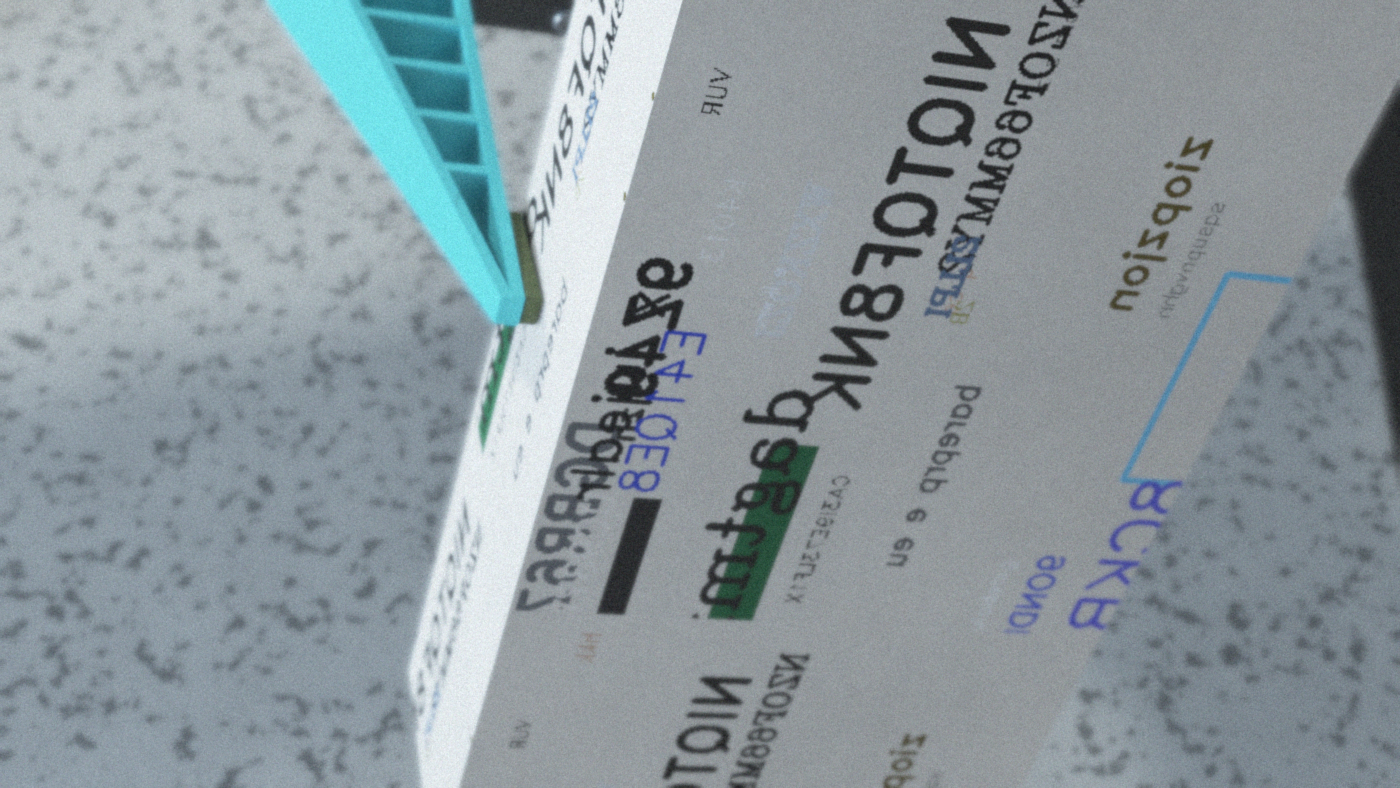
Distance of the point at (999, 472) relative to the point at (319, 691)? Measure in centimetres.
23.2 centimetres.
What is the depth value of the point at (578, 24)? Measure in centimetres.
24.5 centimetres.
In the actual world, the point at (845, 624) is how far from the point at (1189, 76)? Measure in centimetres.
8.8 centimetres.
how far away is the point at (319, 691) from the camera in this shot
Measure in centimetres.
44.6 centimetres.
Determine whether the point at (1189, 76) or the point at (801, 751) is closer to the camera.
The point at (1189, 76).
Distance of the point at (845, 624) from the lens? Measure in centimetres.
27.0 centimetres.
